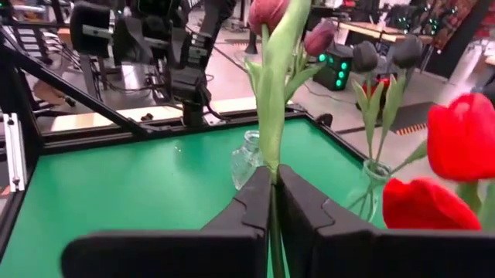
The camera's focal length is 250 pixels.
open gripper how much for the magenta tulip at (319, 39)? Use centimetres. 3.0
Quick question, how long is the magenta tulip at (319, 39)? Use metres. 0.050
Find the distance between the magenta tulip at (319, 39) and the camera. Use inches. 13.2
